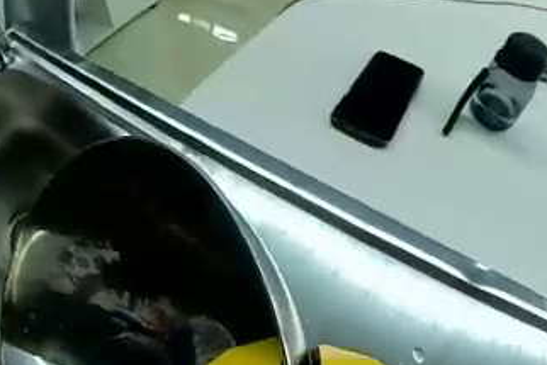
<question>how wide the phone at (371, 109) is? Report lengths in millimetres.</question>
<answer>73 millimetres</answer>
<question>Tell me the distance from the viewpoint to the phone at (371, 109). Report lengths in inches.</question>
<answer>16.9 inches</answer>
